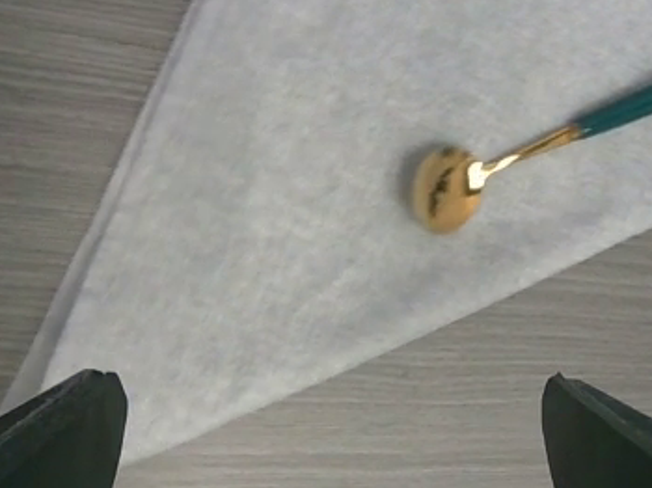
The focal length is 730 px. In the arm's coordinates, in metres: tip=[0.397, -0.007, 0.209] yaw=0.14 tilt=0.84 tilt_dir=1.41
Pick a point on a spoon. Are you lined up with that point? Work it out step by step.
Spoon: at (451, 177)
Spot straight below the gripper: (205, 304)
Offset right in the image ~ 0.111 m
Offset up in the image ~ 0.057 m
Image right, in the arm's axes = (cos(yaw), sin(yaw)) = (cos(0.14), sin(0.14)) = (0.990, 0.140)
Image up, in the arm's axes = (-sin(yaw), cos(yaw)) = (-0.140, 0.990)
Move = offset right * image right + offset up * image up = 0.111 * (0.990, 0.140) + 0.057 * (-0.140, 0.990) = (0.102, 0.072) m
Target = tip + move = (0.397, -0.007) + (0.102, 0.072) = (0.499, 0.065) m
Length of the move = sqrt(0.102**2 + 0.072**2) = 0.125 m
Lined up (within 0.02 m)? 0.125 >= 0.02, so no
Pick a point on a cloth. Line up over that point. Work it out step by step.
Cloth: at (403, 0)
Spot straight below the gripper: (205, 304)
Offset right in the image ~ 0.093 m
Offset up in the image ~ 0.140 m
Image right, in the arm's axes = (cos(yaw), sin(yaw)) = (cos(0.14), sin(0.14)) = (0.990, 0.140)
Image up, in the arm's axes = (-sin(yaw), cos(yaw)) = (-0.140, 0.990)
Move = offset right * image right + offset up * image up = 0.093 * (0.990, 0.140) + 0.140 * (-0.140, 0.990) = (0.072, 0.152) m
Target = tip + move = (0.397, -0.007) + (0.072, 0.152) = (0.469, 0.145) m
Length of the move = sqrt(0.072**2 + 0.152**2) = 0.168 m
Lined up already (within 0.02 m)? 0.168 >= 0.02, so no
